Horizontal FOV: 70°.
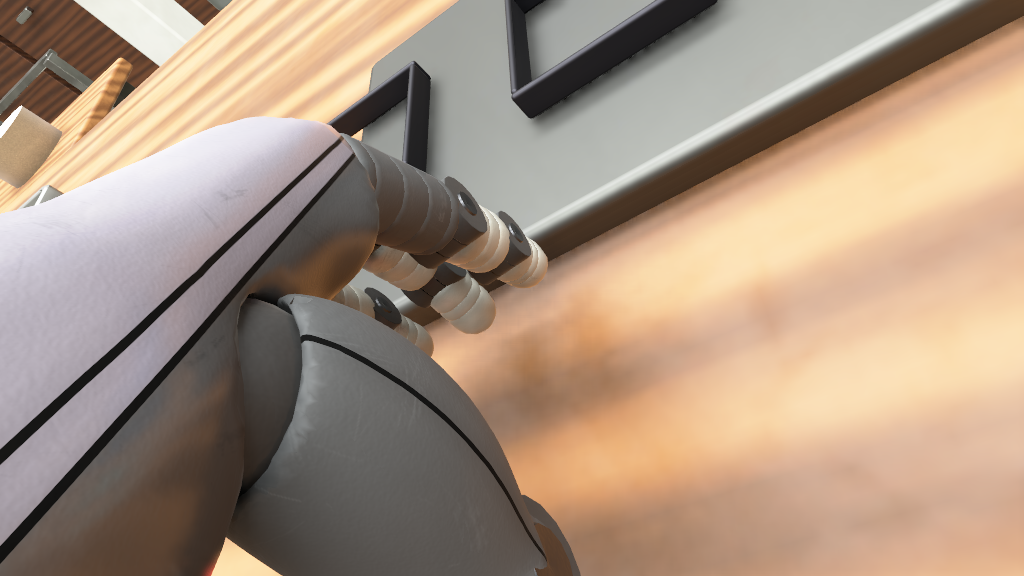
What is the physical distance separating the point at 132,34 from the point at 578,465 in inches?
138.80

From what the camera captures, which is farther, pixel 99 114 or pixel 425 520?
pixel 99 114

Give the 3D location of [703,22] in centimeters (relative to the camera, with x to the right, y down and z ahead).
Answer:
(5.9, -8.2, 22.5)

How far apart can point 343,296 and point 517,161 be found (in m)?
0.088

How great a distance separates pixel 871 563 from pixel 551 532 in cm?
7.0

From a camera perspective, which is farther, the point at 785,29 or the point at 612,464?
the point at 785,29

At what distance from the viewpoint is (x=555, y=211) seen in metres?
0.222

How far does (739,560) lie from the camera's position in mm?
148

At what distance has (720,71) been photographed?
0.209 m

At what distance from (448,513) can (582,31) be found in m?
0.221

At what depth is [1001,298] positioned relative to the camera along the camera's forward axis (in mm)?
144

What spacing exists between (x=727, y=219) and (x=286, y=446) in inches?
5.94

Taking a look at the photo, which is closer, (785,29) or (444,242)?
(444,242)

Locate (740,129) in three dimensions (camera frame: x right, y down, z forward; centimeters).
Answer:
(6.1, -4.2, 19.6)

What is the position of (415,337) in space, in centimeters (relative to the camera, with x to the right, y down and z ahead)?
(-2.8, 1.4, 20.9)

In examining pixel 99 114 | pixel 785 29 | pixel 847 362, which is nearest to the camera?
pixel 847 362

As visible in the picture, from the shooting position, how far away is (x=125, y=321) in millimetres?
60

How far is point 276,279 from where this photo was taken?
0.279 feet

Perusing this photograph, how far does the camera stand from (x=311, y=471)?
0.074 metres

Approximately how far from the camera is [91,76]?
454.8 centimetres

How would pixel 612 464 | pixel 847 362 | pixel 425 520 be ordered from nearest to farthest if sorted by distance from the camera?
pixel 425 520 → pixel 847 362 → pixel 612 464

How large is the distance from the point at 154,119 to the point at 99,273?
691 millimetres

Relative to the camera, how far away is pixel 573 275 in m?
0.222
